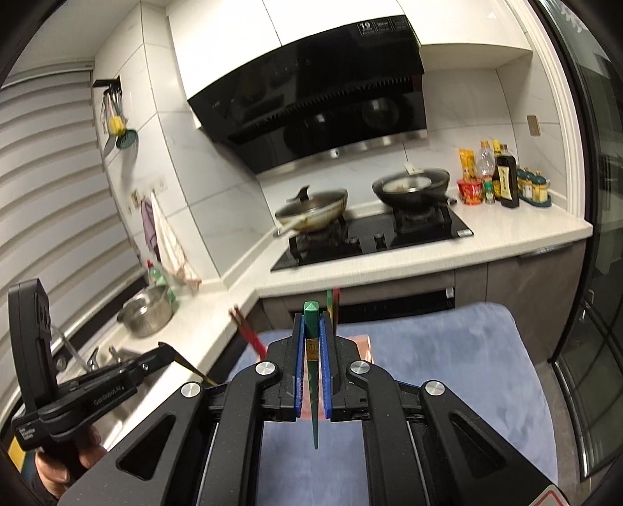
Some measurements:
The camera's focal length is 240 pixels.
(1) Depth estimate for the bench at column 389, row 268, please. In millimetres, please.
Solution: 683mm, roughly.
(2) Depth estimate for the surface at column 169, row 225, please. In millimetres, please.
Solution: 818mm, roughly.
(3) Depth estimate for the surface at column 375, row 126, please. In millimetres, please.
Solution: 910mm, roughly.
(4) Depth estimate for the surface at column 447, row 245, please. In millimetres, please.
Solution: 675mm, roughly.
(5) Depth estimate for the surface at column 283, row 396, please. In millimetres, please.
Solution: 65mm, roughly.
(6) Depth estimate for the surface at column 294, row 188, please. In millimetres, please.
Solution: 1246mm, roughly.
